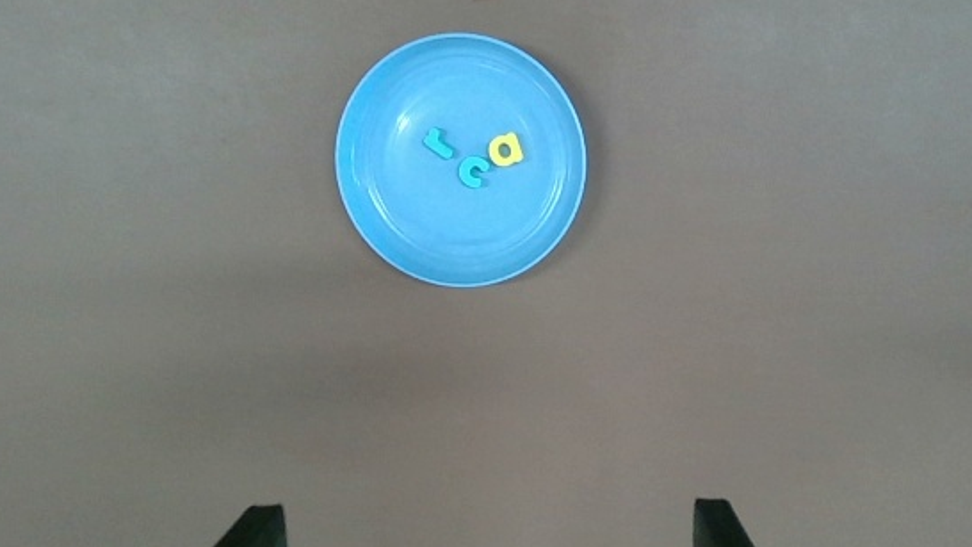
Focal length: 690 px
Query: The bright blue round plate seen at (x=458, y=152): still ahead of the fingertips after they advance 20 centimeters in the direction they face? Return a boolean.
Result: true
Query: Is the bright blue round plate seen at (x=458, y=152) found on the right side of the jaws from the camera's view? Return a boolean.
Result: false
